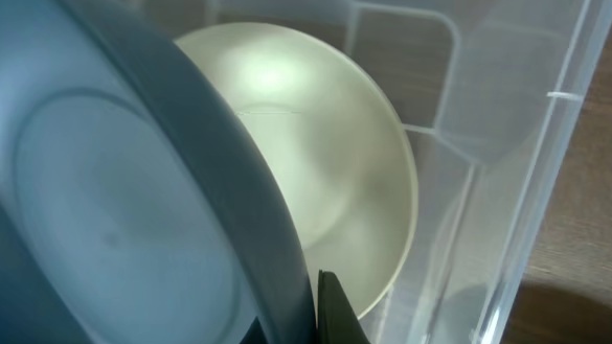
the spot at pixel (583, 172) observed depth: 0.215 m
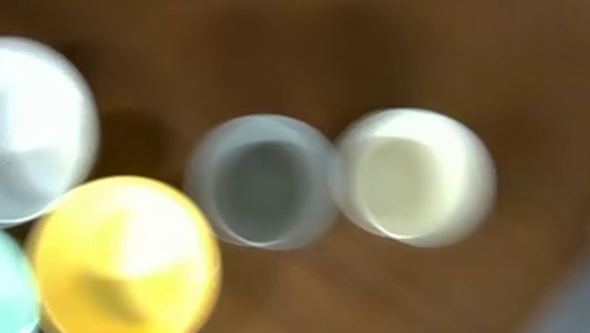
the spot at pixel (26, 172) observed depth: 0.399 m
